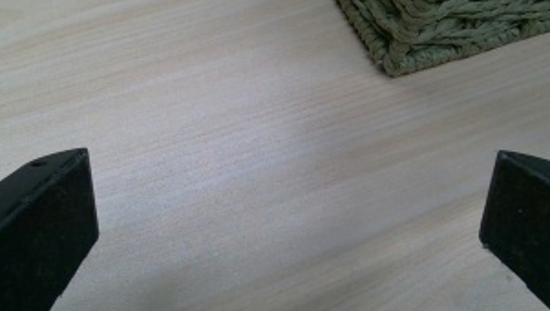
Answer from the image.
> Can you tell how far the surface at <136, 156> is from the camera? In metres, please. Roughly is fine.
approximately 0.13 metres
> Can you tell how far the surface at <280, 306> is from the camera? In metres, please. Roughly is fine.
approximately 0.12 metres
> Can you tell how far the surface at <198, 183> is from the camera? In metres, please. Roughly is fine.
approximately 0.13 metres
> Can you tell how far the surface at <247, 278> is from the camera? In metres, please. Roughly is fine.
approximately 0.12 metres
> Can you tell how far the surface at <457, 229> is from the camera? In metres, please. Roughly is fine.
approximately 0.13 metres
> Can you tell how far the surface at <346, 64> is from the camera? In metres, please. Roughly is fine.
approximately 0.16 metres
